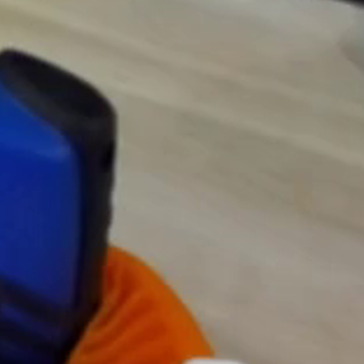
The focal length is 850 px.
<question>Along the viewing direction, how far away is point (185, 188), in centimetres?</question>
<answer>61 cm</answer>
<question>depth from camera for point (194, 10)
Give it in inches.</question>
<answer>28 in</answer>
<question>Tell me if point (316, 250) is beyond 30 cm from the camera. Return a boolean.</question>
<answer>true</answer>
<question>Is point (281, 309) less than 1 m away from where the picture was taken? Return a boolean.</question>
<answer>true</answer>
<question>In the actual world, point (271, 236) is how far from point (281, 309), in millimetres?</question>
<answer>54 mm</answer>
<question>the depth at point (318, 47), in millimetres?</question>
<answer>708 mm</answer>
